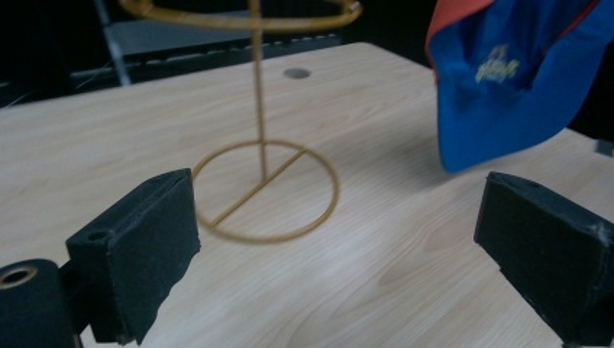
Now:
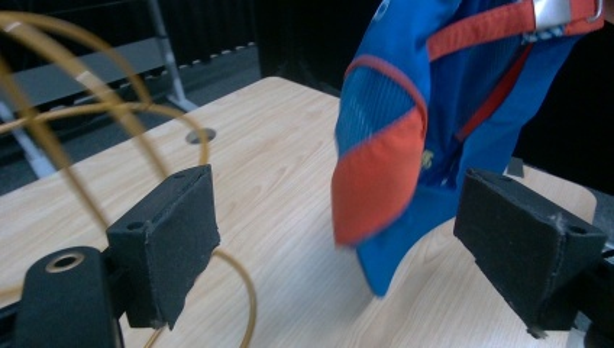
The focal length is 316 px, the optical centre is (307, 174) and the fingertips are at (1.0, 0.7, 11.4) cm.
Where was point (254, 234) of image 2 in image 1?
[341, 145]
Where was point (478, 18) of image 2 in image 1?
out of view
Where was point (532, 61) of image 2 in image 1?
out of view
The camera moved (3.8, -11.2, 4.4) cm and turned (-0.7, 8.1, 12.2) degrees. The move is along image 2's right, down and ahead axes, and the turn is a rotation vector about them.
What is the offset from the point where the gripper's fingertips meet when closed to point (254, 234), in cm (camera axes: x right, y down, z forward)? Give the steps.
Match in image 1: (341, 145)
Lens distortion: small
Corrected for the turn = (341, 145) rotated by (0.7, -8.1, -12.2) degrees = (289, 139)
Shift in y = 139 - 234 = -95 px
Pixels from centre = 139 - 174 = -35 px
Depth = (focal length · move down - pixels from centre · move ahead) / shift = (316 · (-11.2) - (-35) · 4.4) / (-95) = (-3539.2 - (-154)) / (-95) = -3385.2 / (-95) = 35.6 cm
Right of the camera = (x - centre x) · depth / focal length = (254 - 307) · 35.6 / 316 = -6.0 cm
Down from the camera = (y - centre y) · depth / focal length = (234 - 174) · 35.6 / 316 = 6.8 cm
Offset = (right, down, depth) - fingertips = (-6.0, 6.8, 35.6) - (1.0, 0.7, 11.4) = (-7.0, 6.1, 24.2) cm
Would the fingertips close on that exact spot? no
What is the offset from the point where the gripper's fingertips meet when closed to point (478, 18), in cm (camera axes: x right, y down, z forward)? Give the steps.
Match in image 1: out of view, so can't triangulate
Depth ≈ 15.7 cm
Right of the camera ≈ 8.6 cm
Down from the camera ≈ -7.9 cm
Offset = (right, down, depth) - fingertips = (8.6, -7.9, 15.7) - (1.0, 0.7, 11.4) = (7.6, -8.6, 4.3) cm
Would the fingertips close on that exact spot? no
